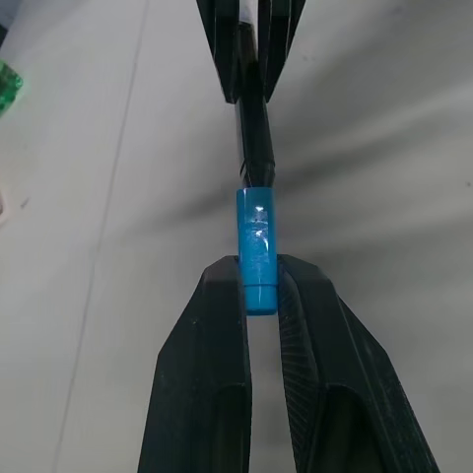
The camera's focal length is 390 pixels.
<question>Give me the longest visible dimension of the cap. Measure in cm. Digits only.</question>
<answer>3</answer>
